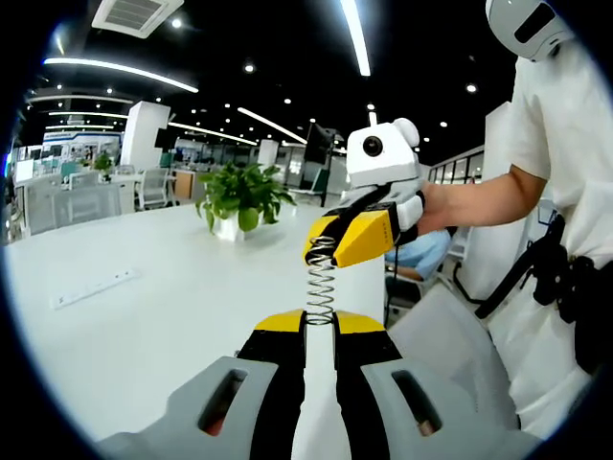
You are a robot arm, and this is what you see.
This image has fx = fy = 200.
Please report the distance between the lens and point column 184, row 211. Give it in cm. 97.6 cm
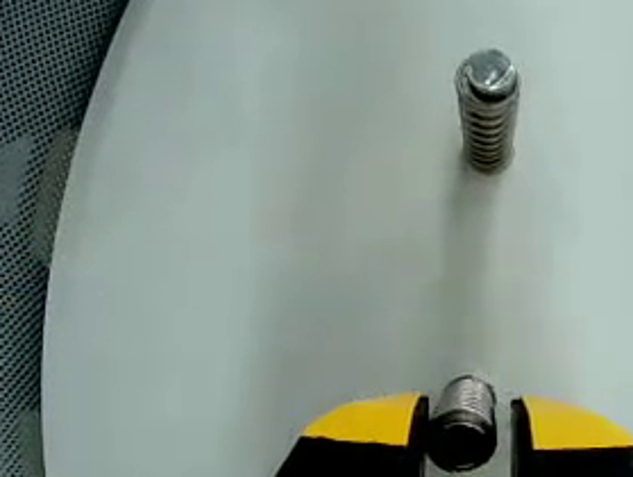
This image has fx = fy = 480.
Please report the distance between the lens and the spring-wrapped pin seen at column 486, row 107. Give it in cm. 10.4 cm
